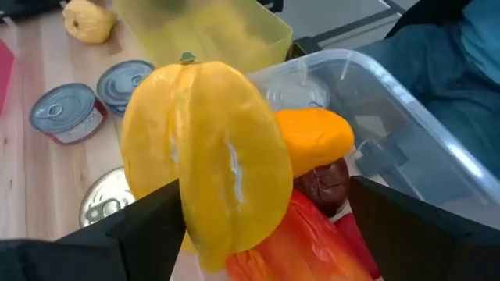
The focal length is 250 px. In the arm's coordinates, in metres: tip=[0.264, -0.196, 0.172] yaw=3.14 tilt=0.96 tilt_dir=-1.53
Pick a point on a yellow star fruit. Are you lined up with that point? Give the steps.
Yellow star fruit: pixel (212, 159)
Going straight down, the gripper lands at: (275, 186)
Offset right in the picture ≈ -0.023 m
Offset up in the picture ≈ 0.001 m
Picture right, in the arm's axes = (cos(yaw), sin(yaw)) = (cos(3.14), sin(3.14)) = (-1.000, 0.002)
Picture up, in the arm's axes = (-sin(yaw), cos(yaw)) = (-0.002, -1.000)
Move = offset right · picture right + offset up · picture up = -0.023 · (-1.000, 0.002) + 0.001 · (-0.002, -1.000) = (0.023, -0.001) m
Goal = tip + move = (0.264, -0.196) + (0.023, -0.001) = (0.287, -0.197) m
Length of the move = √(0.023² + (-0.001)²) = 0.023 m
Lined up (within 0.02 m)? 0.023 ≥ 0.02, so no
